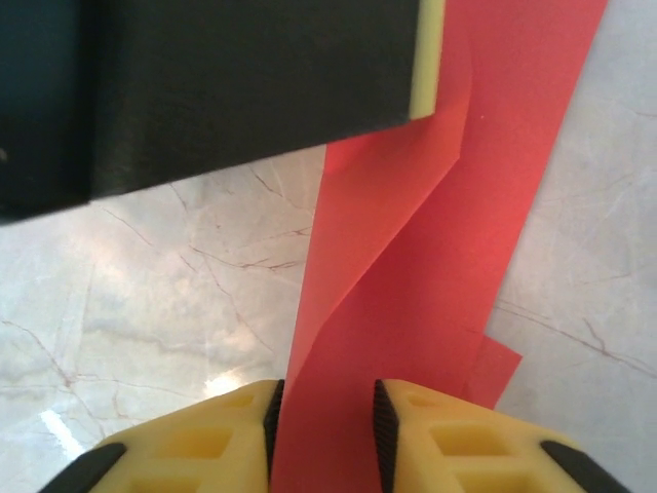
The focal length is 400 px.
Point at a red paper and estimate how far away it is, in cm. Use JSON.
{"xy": [409, 323], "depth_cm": 9.8}
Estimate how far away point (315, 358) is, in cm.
10.2
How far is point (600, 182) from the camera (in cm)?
9.2
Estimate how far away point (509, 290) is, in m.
0.095
